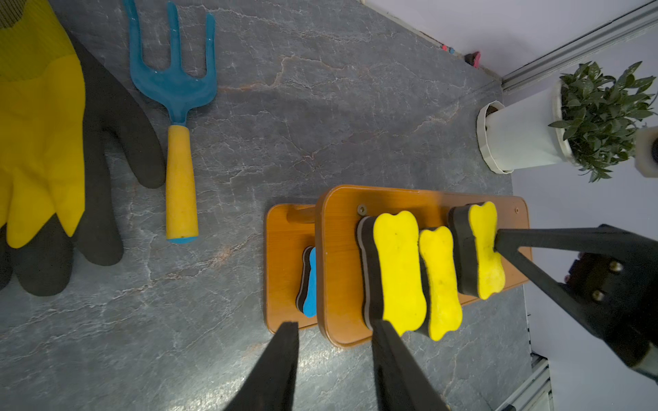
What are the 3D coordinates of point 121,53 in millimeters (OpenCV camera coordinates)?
(-192, -128, 210)

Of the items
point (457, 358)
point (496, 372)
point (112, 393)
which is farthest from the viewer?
point (496, 372)

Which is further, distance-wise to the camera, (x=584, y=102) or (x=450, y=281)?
(x=584, y=102)

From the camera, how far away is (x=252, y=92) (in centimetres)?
27.0

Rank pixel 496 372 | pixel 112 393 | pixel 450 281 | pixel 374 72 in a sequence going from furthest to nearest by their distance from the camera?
pixel 496 372 → pixel 374 72 → pixel 112 393 → pixel 450 281

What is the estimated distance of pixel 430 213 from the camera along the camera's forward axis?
19.1cm

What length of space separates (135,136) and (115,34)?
0.10m

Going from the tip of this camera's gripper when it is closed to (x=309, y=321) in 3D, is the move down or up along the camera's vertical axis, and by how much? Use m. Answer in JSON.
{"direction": "down", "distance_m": 0.081}

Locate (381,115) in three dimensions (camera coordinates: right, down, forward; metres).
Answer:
(0.082, -0.133, 0.375)

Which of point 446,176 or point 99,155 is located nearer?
point 99,155

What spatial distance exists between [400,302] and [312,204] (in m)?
0.18

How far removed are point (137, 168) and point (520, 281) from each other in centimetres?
40.4

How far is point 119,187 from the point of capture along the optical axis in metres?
0.20

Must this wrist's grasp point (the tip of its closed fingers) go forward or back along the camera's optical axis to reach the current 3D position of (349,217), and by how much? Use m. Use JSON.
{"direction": "forward", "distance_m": 0.056}

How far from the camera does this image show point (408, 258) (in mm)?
148

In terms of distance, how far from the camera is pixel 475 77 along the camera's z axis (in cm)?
54.7

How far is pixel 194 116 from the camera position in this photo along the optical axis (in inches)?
9.33

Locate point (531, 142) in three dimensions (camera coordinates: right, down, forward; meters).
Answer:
(0.387, -0.109, 0.447)

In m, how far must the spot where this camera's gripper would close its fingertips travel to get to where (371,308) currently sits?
0.06

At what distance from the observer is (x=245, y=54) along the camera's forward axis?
270 millimetres

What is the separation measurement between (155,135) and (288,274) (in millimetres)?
181

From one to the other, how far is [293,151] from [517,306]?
0.63 m

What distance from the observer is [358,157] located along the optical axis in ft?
1.12

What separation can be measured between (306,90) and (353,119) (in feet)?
0.26

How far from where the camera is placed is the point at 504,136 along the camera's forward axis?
48.6cm

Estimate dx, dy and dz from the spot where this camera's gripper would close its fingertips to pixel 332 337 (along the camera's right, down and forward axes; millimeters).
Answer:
(1, 25, 42)

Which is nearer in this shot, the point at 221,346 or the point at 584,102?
the point at 221,346
